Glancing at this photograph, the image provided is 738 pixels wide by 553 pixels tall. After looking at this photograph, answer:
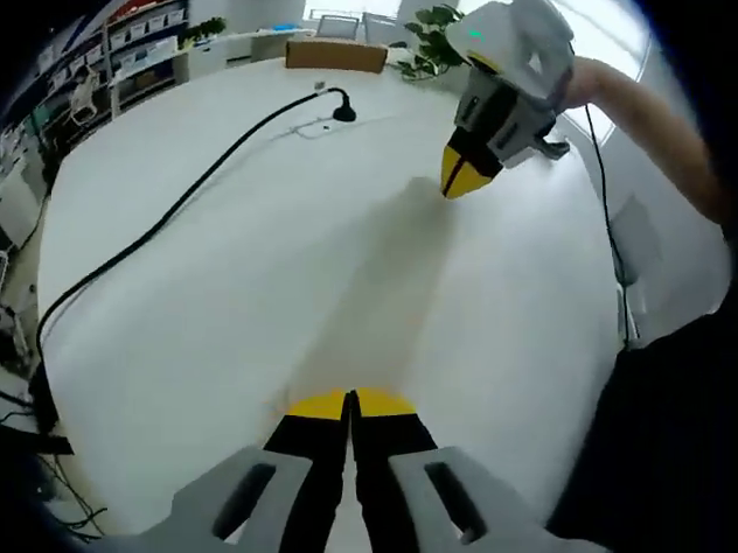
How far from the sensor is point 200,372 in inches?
5.20

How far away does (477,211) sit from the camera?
27.7 cm

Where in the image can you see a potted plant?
(429, 36)

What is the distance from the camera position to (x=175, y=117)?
0.29 meters

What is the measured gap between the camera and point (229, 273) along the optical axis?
17.3cm

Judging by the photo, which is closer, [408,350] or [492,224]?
[408,350]

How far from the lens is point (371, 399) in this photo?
9.0 centimetres

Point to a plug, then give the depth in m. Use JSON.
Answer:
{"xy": [342, 109], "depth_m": 0.315}

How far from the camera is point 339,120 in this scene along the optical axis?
0.33 meters

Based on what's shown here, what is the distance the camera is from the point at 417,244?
0.744 ft

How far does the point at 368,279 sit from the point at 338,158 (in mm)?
167

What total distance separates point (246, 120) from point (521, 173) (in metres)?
0.50

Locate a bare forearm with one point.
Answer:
[649,124]

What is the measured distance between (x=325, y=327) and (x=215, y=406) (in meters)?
0.10

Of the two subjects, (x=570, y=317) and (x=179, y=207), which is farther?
(x=570, y=317)

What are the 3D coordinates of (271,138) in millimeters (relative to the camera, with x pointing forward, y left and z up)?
(274, 128, 185)

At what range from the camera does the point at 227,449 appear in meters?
0.11

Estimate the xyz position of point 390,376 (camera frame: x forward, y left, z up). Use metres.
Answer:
(0.162, -0.015, -0.069)

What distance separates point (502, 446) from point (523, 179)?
440mm

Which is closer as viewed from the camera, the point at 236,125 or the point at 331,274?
the point at 331,274
